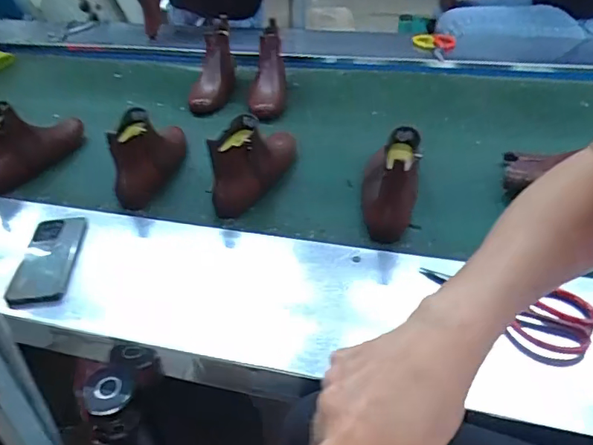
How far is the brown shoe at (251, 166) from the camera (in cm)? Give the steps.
Opposite edges: (241, 114), (241, 215)
Physical size parallel to the image plane ≈ 17.9 cm
Apparent size = 215 − 114 = 101 px
Focal length ≈ 500 px
Depth = focal length × physical size ÷ apparent size = 500 × 17.9 ÷ 101 = 88.6 cm
